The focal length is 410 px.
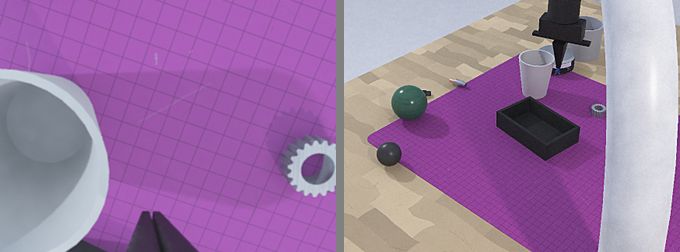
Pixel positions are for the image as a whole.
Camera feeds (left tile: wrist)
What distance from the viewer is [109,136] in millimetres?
215

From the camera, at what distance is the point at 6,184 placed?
17.9 cm

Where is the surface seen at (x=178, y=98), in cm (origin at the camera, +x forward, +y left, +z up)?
(21.4, -0.5, 1.5)

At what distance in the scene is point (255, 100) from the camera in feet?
0.71

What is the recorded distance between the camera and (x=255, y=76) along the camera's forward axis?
21.5 centimetres

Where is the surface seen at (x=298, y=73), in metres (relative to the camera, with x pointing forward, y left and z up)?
(0.217, -0.065, 0.027)

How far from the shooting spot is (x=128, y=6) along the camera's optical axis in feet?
0.66

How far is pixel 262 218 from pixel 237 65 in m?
0.09

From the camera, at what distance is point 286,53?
21.4 cm

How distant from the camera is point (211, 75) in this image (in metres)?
0.21

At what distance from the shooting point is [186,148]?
220 mm

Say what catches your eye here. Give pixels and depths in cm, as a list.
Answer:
- cup (7,165): 19.0 cm
- gear (323,175): 22.4 cm
